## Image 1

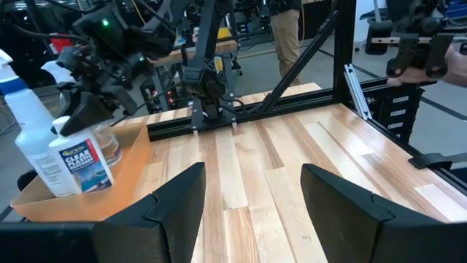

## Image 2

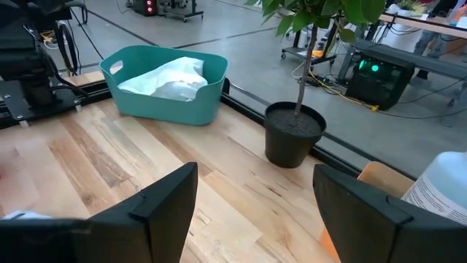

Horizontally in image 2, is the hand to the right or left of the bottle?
Left
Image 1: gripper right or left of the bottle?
Right
